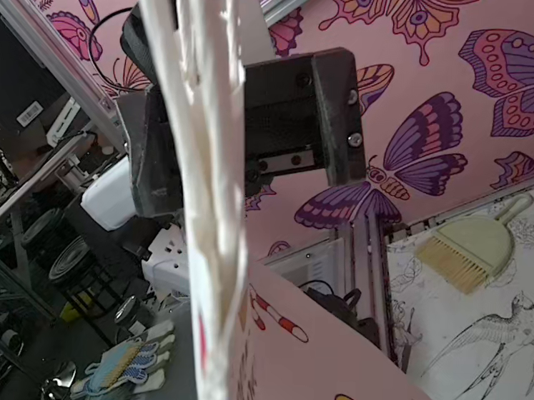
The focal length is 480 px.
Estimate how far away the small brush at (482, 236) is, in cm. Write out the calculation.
Actual span ≈ 15.3 cm
Edge pixels: (444, 278), (521, 195)
Span in pixels = √((521 - 444)² + (278 - 195)²) = 113 px
Distance = focal length · actual span / span in pixels = 480 · 15.3 / 113 = 65.0 cm
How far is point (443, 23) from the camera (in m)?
0.65
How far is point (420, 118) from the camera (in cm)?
72.8
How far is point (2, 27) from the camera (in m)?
0.89
